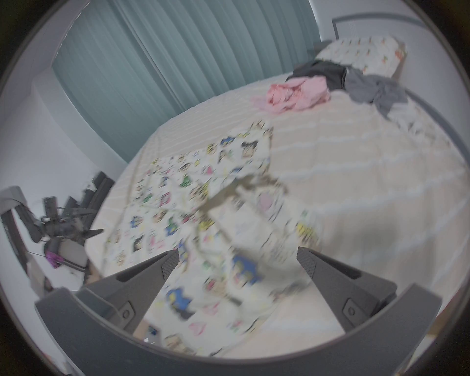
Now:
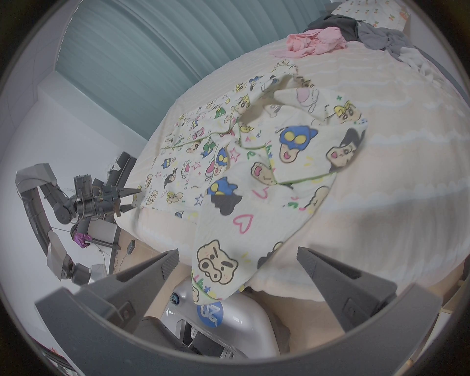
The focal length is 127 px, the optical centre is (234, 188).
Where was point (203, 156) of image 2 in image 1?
[167, 233]
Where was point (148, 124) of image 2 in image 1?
[129, 147]
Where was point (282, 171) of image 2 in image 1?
[232, 290]
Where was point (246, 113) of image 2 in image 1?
[208, 203]
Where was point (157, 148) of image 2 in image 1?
[128, 193]
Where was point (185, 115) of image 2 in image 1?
[159, 160]
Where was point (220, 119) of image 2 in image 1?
[185, 191]
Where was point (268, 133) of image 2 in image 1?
[226, 238]
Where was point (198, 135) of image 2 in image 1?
[164, 200]
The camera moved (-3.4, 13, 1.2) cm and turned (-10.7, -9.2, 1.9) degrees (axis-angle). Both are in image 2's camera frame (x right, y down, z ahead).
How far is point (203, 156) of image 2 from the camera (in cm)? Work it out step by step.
In image 1: (167, 233)
Lens distortion: too large to triangulate
Depth by eye: about 27.3 cm
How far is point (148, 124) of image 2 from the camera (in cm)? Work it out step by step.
In image 1: (129, 147)
Lens distortion: too large to triangulate
Depth by eye: about 177.7 cm
